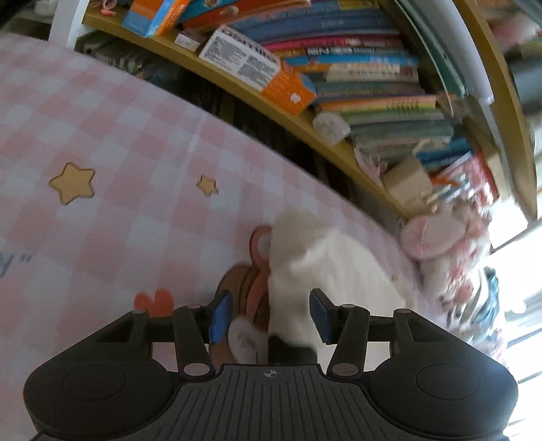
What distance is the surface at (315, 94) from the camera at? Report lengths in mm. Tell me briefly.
276 millimetres, roughly.
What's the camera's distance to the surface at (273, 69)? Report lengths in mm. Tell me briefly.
Maybe 246 millimetres.
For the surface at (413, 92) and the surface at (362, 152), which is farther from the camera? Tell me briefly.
I'd go with the surface at (362, 152).
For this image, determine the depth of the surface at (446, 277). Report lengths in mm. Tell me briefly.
Depth: 377 millimetres.
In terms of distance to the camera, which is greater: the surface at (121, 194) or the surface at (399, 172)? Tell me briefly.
The surface at (399, 172), I'd say.
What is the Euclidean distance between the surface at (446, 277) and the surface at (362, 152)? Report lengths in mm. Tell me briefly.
That's roughly 272 millimetres.
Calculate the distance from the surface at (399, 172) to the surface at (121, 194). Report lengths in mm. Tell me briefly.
408 millimetres or so.
